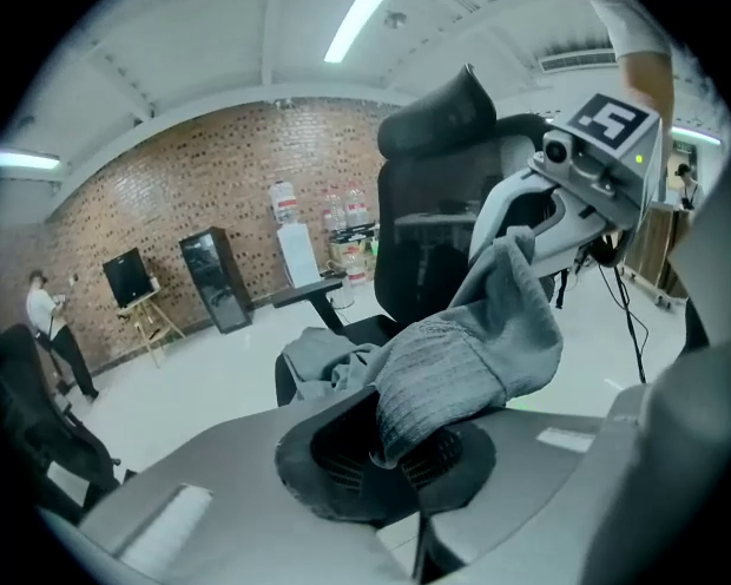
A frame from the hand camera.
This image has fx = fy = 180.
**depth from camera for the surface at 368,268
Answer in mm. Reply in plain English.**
It's roughly 2140mm from the lens.

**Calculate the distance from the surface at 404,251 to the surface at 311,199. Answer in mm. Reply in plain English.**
I'd say 1960mm.

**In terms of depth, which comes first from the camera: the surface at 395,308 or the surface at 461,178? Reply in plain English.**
The surface at 461,178 is closer to the camera.

